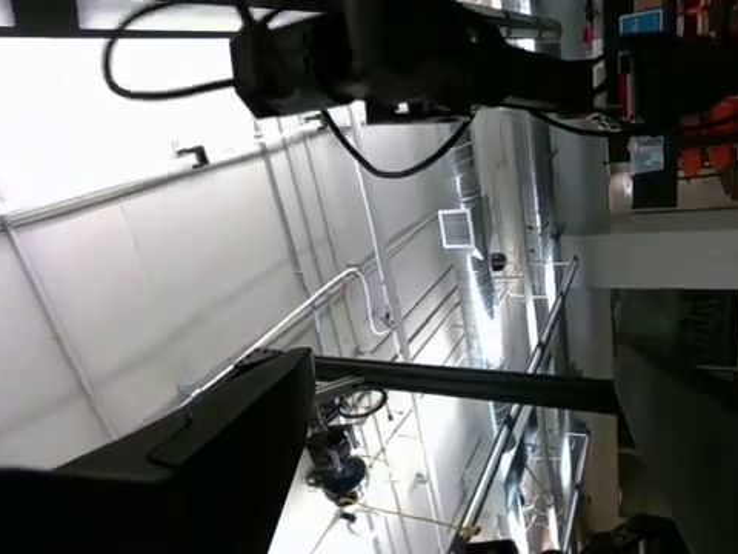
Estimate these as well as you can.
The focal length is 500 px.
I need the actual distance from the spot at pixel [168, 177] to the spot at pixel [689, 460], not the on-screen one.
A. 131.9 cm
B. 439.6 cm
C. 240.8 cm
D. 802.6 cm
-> C
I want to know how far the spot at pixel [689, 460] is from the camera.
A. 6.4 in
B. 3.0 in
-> B
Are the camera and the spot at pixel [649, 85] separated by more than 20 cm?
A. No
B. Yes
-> B
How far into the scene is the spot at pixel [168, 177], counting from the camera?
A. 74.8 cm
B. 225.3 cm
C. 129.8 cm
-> B
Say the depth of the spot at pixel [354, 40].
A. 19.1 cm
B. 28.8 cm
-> B
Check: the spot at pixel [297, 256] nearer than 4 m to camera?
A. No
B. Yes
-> B
